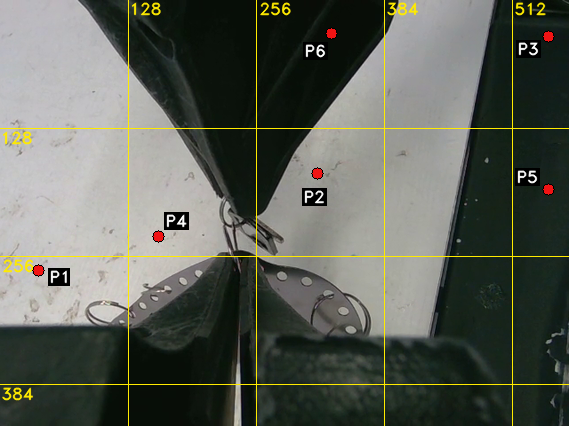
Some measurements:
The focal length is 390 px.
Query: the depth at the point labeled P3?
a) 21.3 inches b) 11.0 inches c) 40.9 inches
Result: b) 11.0 inches
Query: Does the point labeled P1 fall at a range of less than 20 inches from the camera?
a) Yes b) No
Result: a) Yes
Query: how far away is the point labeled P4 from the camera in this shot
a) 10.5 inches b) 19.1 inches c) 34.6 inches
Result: a) 10.5 inches
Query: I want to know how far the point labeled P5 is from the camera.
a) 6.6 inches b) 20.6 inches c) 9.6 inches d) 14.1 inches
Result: c) 9.6 inches
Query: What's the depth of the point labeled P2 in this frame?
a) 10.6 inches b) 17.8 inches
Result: a) 10.6 inches
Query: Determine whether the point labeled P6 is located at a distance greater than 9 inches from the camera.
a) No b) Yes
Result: a) No
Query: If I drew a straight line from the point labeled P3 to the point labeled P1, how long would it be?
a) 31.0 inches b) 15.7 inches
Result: b) 15.7 inches
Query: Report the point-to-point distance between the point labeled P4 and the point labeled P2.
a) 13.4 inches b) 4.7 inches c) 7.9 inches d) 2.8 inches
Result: b) 4.7 inches
